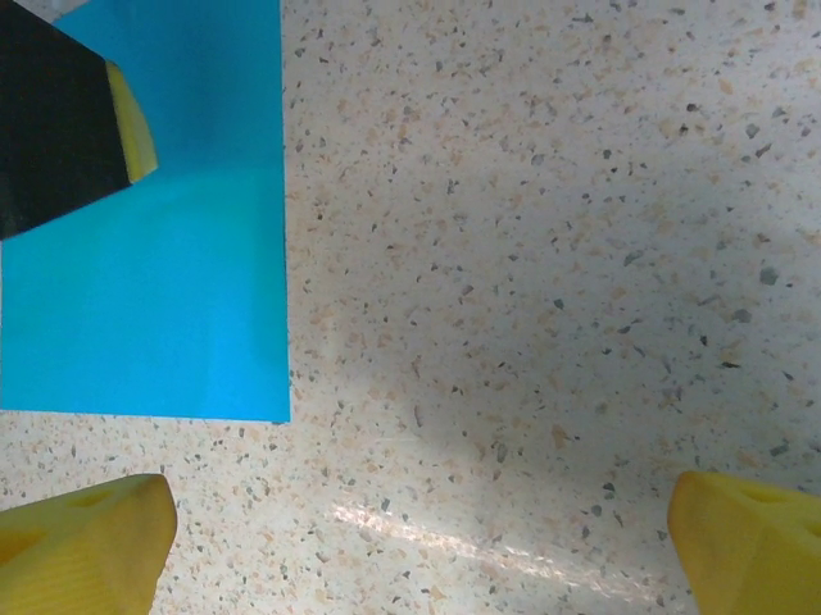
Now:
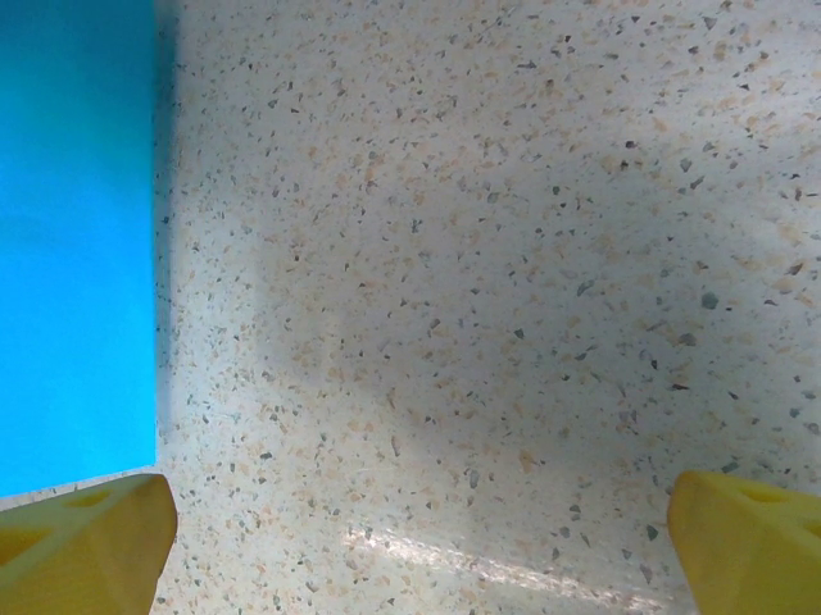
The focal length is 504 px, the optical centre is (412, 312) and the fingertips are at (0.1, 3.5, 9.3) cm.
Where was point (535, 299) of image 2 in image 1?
[578, 268]
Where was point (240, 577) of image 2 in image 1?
[246, 544]
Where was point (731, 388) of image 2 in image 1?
[787, 368]
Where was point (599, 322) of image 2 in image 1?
[646, 294]
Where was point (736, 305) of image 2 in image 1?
[798, 281]
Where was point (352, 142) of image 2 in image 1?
[385, 96]
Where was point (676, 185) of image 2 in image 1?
[740, 152]
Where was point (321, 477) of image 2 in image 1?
[336, 445]
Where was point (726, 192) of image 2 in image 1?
[795, 161]
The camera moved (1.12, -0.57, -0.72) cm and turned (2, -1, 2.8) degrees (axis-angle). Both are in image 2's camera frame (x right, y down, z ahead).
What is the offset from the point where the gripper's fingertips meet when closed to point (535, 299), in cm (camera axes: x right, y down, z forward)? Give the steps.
In image 1: (578, 268)
Lens distortion: small
Corrected for the turn = (578, 268) rotated by (-2, 1, -2.8) degrees = (585, 277)
Disparity in x = 585 - 535 = 50 px
Pixels from centre = 585 - 412 = 173 px
Depth = (focal length × move right - pixels from centre × move ahead) / disparity = (504 × 1.12 - 173 × (-0.72)) / 50 = (564.48 - (-124.56)) / 50 = 689.04 / 50 = 13.8 cm
Right of the camera = (x - centre x) × depth / focal length = (535 - 412) × 13.8 / 504 = 3.4 cm
Down from the camera = (y - centre y) × depth / focal length = (299 - 312) × 13.8 / 504 = -0.4 cm
Offset = (right, down, depth) - fingertips = (3.4, -0.4, 13.8) - (0.1, 3.5, 9.3) = (3.3, -3.9, 4.5) cm
Would closing now pinch that exact spot? no
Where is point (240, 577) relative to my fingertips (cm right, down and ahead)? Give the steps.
In image 1: (246, 544)
Lens distortion: small
Corrected for the turn = (246, 544) rotated by (-2, 1, -2.8) degrees = (265, 572)
Disparity in x = 265 - 240 = 25 px
Pixels from centre = 265 - 412 = -147 px
Depth = (focal length × move right - pixels from centre × move ahead) / disparity = (504 × 1.12 - (-147) × (-0.72)) / 25 = (564.48 - 105.84) / 25 = 458.64 / 25 = 18.3 cm
Right of the camera = (x - centre x) × depth / focal length = (240 - 412) × 18.3 / 504 = -6.2 cm
Down from the camera = (y - centre y) × depth / focal length = (577 - 312) × 18.3 / 504 = 9.6 cm
Offset = (right, down, depth) - fingertips = (-6.2, 9.6, 18.3) - (0.1, 3.5, 9.3) = (-6.3, 6.1, 9.0) cm
Would closing now pinch that exact spot? no
